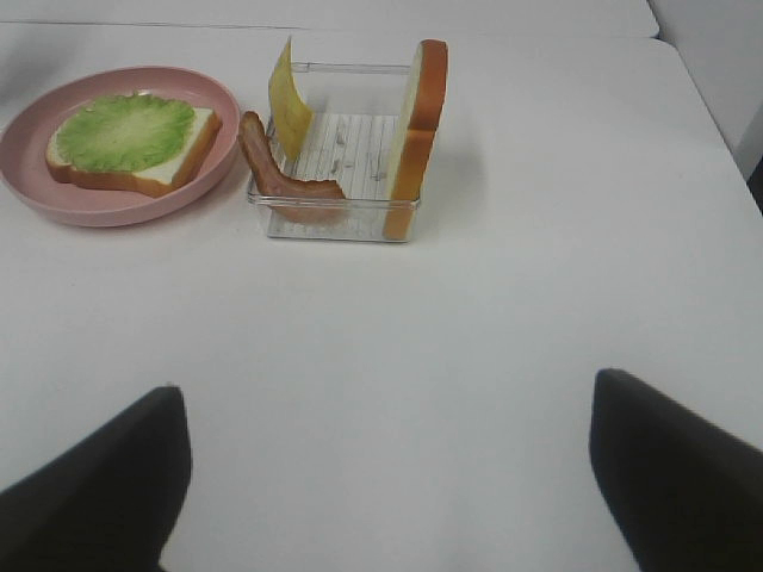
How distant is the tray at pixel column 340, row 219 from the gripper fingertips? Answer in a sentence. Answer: From the fingertips, the distance to the tray at pixel column 340, row 219 comes to 345 mm.
